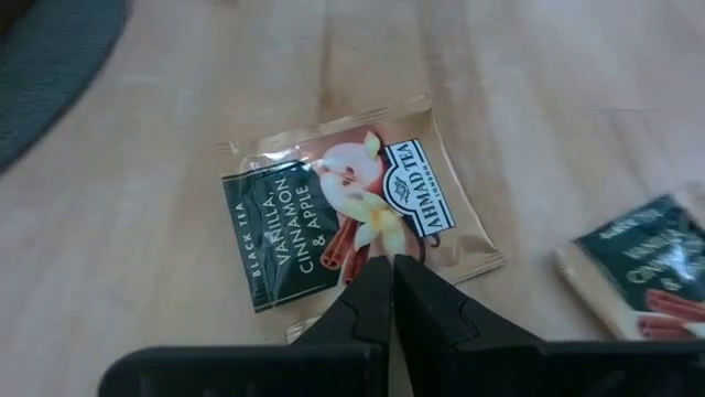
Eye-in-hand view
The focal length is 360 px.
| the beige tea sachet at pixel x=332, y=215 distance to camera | 10 centimeters |
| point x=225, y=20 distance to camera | 14 centimeters |
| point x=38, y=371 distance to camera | 8 centimeters |
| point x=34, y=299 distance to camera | 9 centimeters |
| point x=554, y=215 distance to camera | 10 centimeters |
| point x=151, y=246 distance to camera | 10 centimeters |
